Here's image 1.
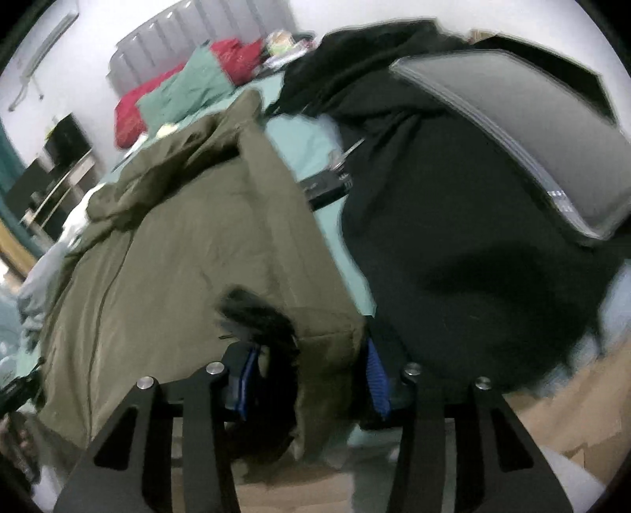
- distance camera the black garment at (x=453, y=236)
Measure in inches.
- 4.3 inches
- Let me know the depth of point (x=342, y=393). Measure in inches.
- 3.5 inches
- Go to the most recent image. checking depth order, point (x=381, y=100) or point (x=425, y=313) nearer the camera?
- point (x=425, y=313)
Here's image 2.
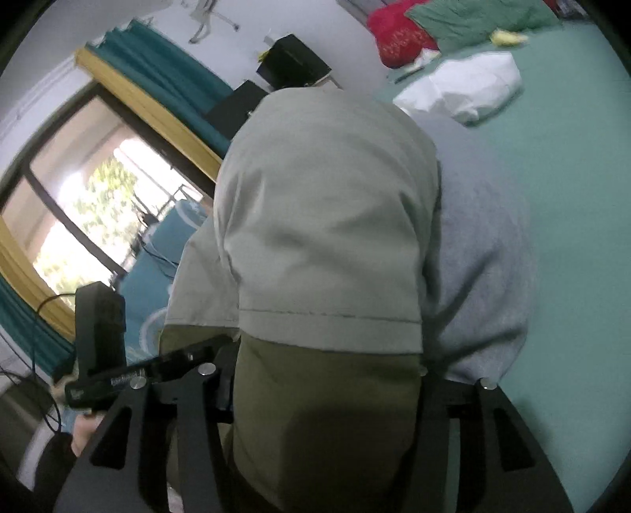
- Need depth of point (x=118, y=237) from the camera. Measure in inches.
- 89.4 inches
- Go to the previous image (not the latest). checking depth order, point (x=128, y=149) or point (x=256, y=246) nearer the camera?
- point (x=256, y=246)
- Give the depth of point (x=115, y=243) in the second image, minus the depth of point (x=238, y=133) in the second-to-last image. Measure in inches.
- 77.0 inches
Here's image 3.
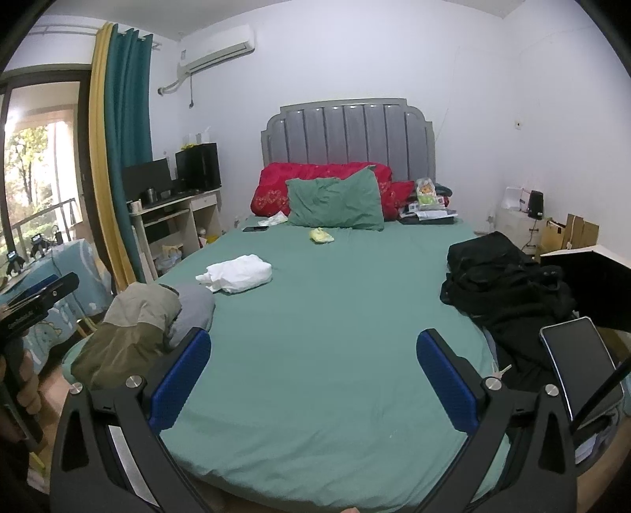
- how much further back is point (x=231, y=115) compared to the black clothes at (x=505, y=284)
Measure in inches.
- 57.1 inches
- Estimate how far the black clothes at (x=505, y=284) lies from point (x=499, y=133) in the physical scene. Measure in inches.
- 80.4 inches
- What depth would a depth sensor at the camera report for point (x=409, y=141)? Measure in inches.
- 67.9 inches
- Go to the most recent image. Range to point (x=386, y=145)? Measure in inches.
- 70.3 inches
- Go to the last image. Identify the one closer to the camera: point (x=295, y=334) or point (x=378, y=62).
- point (x=295, y=334)
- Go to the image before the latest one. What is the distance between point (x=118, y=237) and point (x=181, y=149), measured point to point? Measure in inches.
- 76.6 inches
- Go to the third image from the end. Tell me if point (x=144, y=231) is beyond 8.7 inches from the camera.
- yes
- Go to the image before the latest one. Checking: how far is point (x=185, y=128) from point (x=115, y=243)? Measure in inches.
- 81.2 inches
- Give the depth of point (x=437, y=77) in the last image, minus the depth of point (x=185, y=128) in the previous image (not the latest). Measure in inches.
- 10.5 inches
